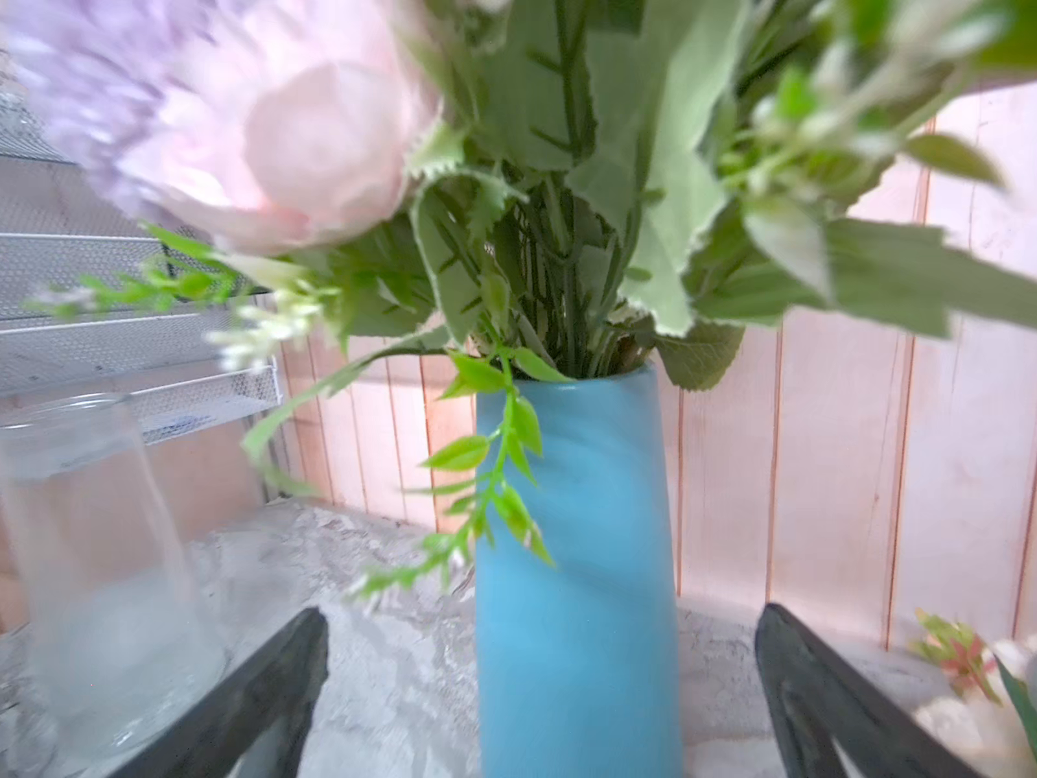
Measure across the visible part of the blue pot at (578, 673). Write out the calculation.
Actual span: about 7.6 cm
Edge pixels: (476, 580), (672, 572)
Span in pixels = sqrt((672 - 476)^2 + (580 - 572)^2) = 196 px
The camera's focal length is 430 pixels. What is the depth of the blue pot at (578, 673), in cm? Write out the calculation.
Distance from the camera = focal length * actual span / span in pixels = 430 * 7.6 / 196 = 16.7 cm
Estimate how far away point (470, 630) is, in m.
0.339
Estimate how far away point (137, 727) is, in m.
0.272
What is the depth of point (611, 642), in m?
0.151
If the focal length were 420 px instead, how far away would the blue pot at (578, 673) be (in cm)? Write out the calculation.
Distance from the camera = focal length * actual span / span in pixels = 420 * 7.6 / 196 = 16.3 cm
